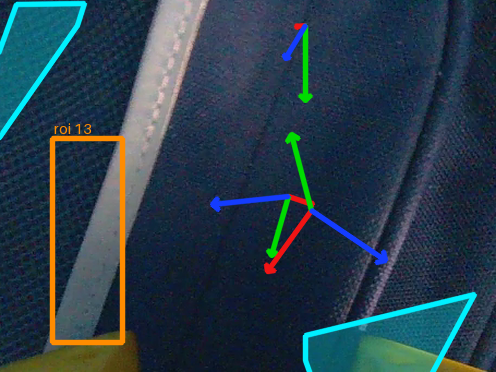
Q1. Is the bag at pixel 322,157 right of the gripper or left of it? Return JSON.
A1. {"answer": "right"}

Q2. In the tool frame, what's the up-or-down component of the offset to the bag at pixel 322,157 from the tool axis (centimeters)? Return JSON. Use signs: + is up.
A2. {"up_cm": 4.0}

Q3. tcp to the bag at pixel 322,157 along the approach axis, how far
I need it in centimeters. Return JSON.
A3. {"answer_cm": 1.8}

